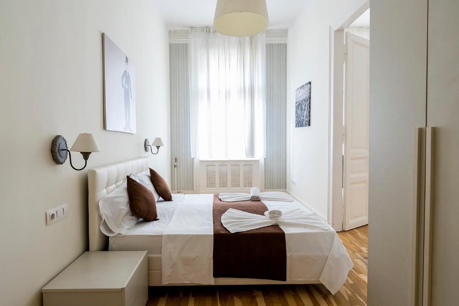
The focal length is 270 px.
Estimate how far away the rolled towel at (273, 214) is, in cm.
237.1
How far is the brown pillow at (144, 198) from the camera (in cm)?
237.1
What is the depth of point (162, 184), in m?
3.20
